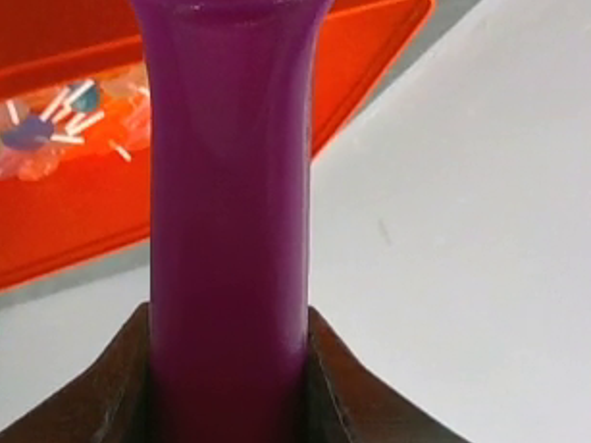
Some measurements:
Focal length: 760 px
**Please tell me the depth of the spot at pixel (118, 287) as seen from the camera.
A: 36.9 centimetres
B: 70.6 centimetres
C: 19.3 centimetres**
B

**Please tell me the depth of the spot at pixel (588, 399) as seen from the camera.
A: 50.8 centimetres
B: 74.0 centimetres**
A

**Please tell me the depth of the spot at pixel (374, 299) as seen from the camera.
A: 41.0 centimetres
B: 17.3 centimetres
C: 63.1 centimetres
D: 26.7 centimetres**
C

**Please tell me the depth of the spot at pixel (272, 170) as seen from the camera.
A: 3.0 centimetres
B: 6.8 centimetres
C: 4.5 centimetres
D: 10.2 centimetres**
D

